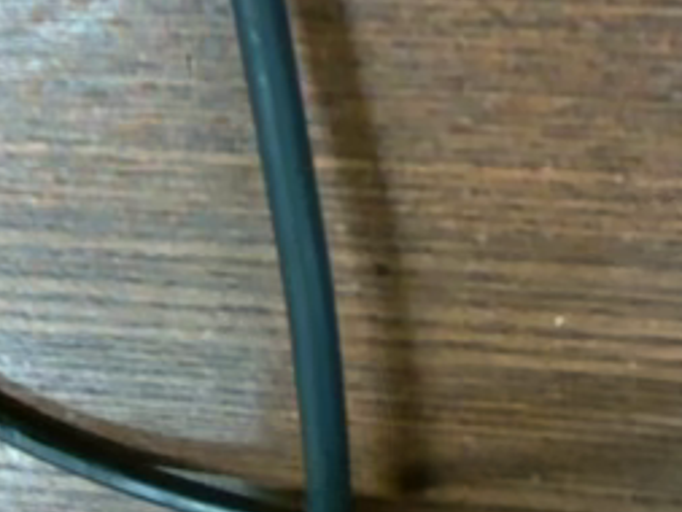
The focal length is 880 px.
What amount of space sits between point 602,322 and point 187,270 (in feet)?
0.127

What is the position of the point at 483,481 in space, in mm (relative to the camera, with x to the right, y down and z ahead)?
(14, 23, 87)

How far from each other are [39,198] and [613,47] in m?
0.053

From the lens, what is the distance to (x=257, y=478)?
0.091 m

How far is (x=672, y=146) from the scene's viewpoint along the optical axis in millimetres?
72

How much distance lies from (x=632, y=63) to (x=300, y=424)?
1.69 inches

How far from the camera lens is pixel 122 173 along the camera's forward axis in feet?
0.265

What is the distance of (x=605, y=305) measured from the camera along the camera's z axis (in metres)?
0.078

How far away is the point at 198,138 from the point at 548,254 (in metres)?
0.033

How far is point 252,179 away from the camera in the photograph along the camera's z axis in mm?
79

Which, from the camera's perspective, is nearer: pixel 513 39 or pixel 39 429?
pixel 513 39

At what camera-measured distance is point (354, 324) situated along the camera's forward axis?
0.271 ft

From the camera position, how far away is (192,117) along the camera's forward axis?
3.06 inches

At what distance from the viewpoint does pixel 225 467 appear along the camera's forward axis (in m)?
0.091

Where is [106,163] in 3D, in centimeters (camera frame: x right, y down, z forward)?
(-2.1, -0.8, 8.1)

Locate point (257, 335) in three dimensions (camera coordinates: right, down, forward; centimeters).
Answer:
(-0.8, 0.8, 8.5)

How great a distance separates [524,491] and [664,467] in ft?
0.045

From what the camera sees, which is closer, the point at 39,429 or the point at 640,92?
the point at 640,92

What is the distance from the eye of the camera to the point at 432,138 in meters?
0.075

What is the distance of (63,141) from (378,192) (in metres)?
0.029
